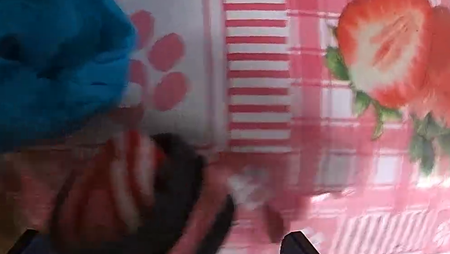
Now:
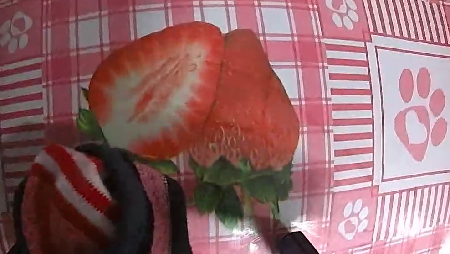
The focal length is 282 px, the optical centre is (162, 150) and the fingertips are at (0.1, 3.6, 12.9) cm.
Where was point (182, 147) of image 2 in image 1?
[408, 99]
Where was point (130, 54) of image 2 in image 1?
[372, 3]
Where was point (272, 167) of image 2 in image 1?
out of view
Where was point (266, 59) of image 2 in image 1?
out of view
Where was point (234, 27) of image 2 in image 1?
[438, 2]
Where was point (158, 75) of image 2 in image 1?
[393, 29]
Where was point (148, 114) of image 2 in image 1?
[386, 63]
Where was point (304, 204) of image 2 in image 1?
out of view
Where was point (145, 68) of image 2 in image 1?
[383, 20]
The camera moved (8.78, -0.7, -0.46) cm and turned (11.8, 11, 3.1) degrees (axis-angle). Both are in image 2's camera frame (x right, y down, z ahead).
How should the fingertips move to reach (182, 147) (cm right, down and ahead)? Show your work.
Same point in image 1: (408, 99)
Lens distortion: too large to triangulate
Depth ≈ 12.4 cm
Right of the camera = (x - centre x) · depth / focal length = (182 - 162) · 12.4 / 282 = 0.9 cm
Down from the camera = (y - centre y) · depth / focal length = (147 - 150) · 12.4 / 282 = -0.1 cm
From the fingertips = (right, down, depth) - fingertips = (0.9, -0.1, 12.4) - (0.1, 3.6, 12.9) = (0.8, -3.7, -0.5) cm
Between the fingers? no
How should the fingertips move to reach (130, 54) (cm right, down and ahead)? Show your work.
Same point in image 1: (372, 3)
Lens distortion: too large to triangulate
Depth ≈ 12.2 cm
Right of the camera = (x - centre x) · depth / focal length = (130 - 162) · 12.2 / 282 = -1.4 cm
Down from the camera = (y - centre y) · depth / focal length = (54 - 150) · 12.2 / 282 = -4.2 cm
From the fingertips = (right, down, depth) - fingertips = (-1.4, -4.2, 12.2) - (0.1, 3.6, 12.9) = (-1.5, -7.8, -0.7) cm
Between the fingers? no
